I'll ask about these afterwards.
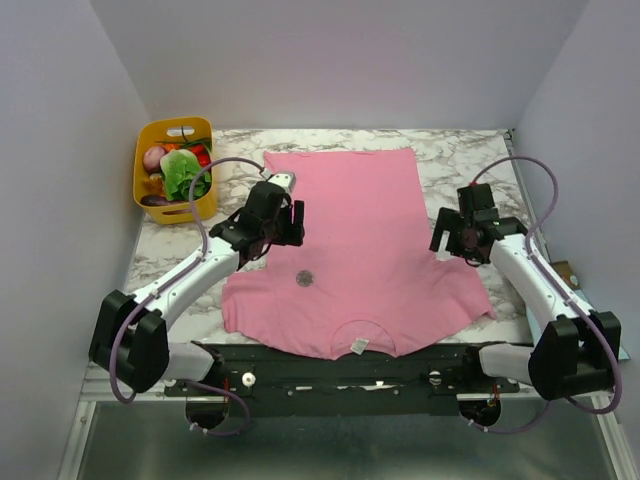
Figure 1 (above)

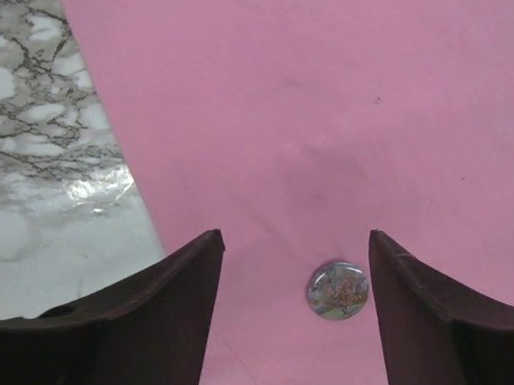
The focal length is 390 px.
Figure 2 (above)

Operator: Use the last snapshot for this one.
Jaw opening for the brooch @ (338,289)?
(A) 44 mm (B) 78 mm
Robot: A
